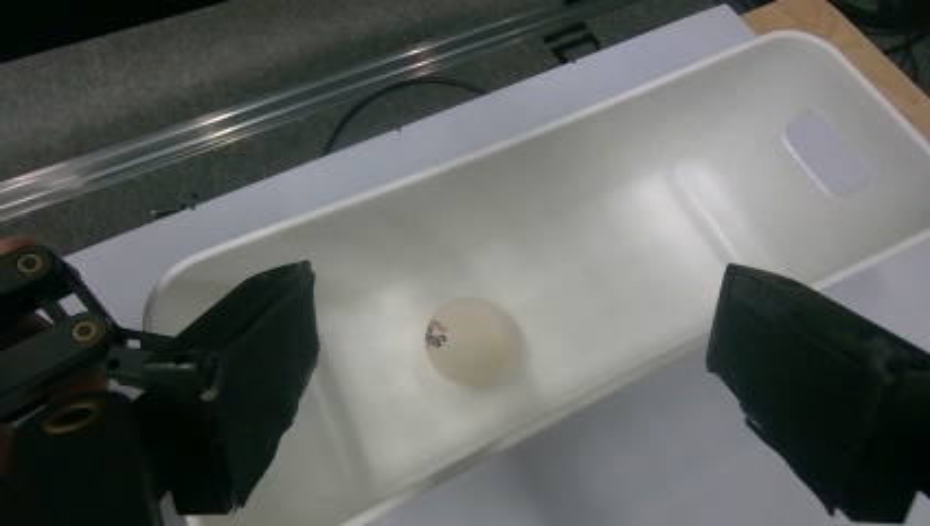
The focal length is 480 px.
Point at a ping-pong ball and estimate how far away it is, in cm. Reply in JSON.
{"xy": [472, 338], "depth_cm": 24.4}
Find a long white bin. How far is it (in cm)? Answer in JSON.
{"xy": [615, 220], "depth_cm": 26.9}
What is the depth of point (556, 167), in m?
0.214
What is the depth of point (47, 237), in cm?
100.7
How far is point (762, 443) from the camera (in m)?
0.230
